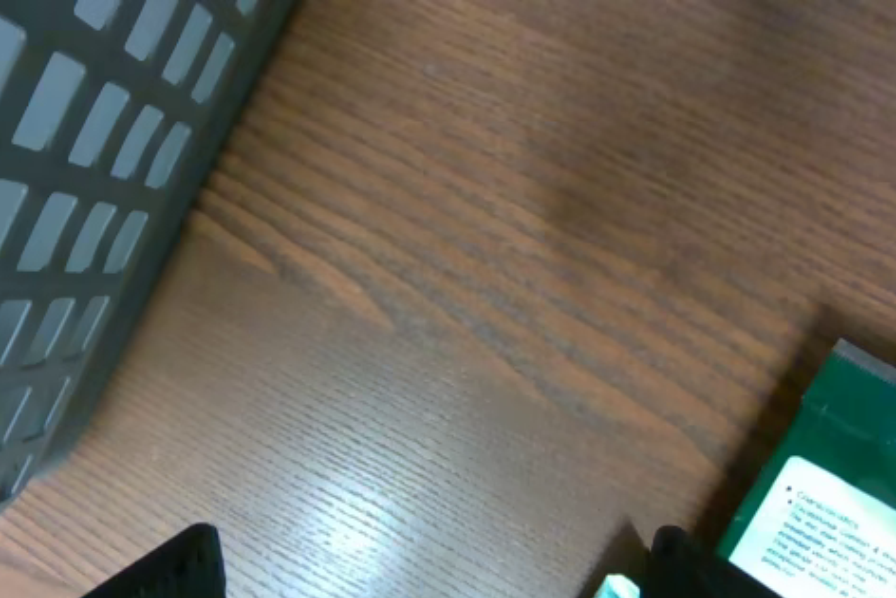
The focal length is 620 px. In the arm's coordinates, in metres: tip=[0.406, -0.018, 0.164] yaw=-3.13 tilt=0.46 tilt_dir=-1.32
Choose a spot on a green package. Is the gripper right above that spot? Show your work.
Green package: pixel (881, 528)
Where the gripper would land: (472, 417)
Offset right in the image: about 0.142 m
Offset up in the image: about -0.029 m
Image right, in the arm's axes = (cos(yaw), sin(yaw)) = (cos(-3.13), sin(-3.13)) = (-1.000, -0.012)
Image up, in the arm's axes = (-sin(yaw), cos(yaw)) = (0.012, -1.000)
Move = offset right * image right + offset up * image up = 0.142 * (-1.000, -0.012) + (-0.029) * (0.012, -1.000) = (-0.142, 0.027) m
New position = tip + move = (0.406, -0.018) + (-0.142, 0.027) = (0.264, 0.009) m
Length of the move = sqrt((-0.142)^2 + 0.027^2) = 0.145 m
Lined up (within 0.02 m)? 0.145 >= 0.02, so no
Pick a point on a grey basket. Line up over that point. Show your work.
Grey basket: pixel (25, 116)
Where the gripper would land: (472, 417)
Offset right in the image: about -0.109 m
Offset up in the image: about 0.090 m
Image right, in the arm's axes = (cos(yaw), sin(yaw)) = (cos(-3.13), sin(-3.13)) = (-1.000, -0.012)
Image up, in the arm's axes = (-sin(yaw), cos(yaw)) = (0.012, -1.000)
Move = offset right * image right + offset up * image up = -0.109 * (-1.000, -0.012) + 0.090 * (0.012, -1.000) = (0.110, -0.089) m
New position = tip + move = (0.406, -0.018) + (0.110, -0.089) = (0.516, -0.107) m
Length of the move = sqrt(0.110^2 + (-0.089)^2) = 0.141 m
Lined up already (within 0.02 m)? 0.141 >= 0.02, so no
